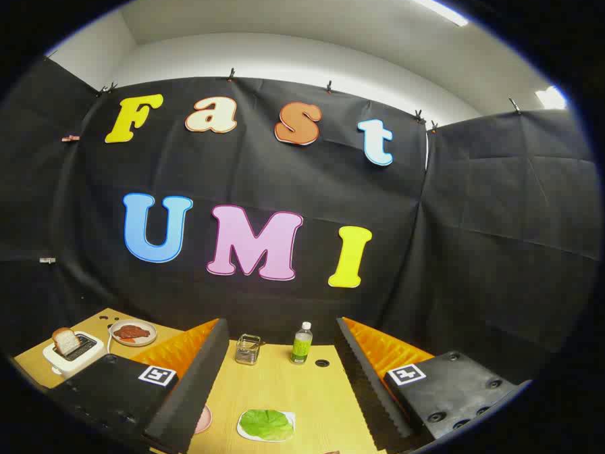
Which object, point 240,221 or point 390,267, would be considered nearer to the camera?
point 240,221

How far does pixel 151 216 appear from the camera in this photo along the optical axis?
2.457 feet

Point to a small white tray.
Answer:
[246,431]

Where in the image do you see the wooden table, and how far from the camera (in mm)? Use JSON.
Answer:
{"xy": [280, 385], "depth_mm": 525}

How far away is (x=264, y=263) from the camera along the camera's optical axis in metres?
0.849

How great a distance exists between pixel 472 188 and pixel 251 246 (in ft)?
3.217

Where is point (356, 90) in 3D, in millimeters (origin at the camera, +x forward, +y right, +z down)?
(939, 303, -826)

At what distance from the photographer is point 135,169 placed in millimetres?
724

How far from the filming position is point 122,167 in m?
0.708

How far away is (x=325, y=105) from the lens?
0.896m

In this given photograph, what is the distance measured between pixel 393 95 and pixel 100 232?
172.7cm

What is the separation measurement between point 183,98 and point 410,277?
1438 millimetres

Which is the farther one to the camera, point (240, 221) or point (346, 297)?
point (346, 297)

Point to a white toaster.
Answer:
(75, 355)

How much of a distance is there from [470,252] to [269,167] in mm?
917

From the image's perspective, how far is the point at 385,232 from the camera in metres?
0.951

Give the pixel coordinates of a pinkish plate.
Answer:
(204, 419)

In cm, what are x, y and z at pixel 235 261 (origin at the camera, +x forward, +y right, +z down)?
(82.6, -26.1, 15.2)

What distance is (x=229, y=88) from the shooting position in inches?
31.60

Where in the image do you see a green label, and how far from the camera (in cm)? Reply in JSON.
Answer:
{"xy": [302, 344], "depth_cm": 65.0}

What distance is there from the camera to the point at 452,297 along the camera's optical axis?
737 millimetres

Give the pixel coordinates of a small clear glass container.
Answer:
(248, 349)
